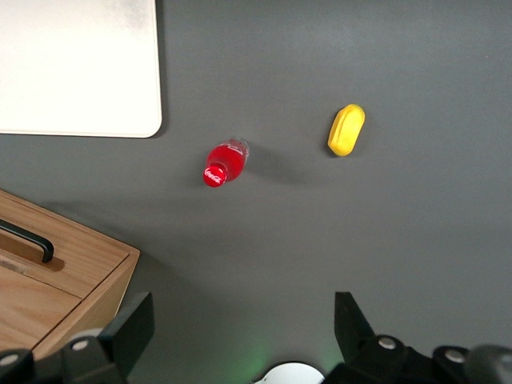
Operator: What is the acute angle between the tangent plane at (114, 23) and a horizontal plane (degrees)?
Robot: 1
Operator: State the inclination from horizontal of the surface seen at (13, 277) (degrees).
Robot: 78
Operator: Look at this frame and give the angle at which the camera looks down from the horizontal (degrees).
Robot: 74
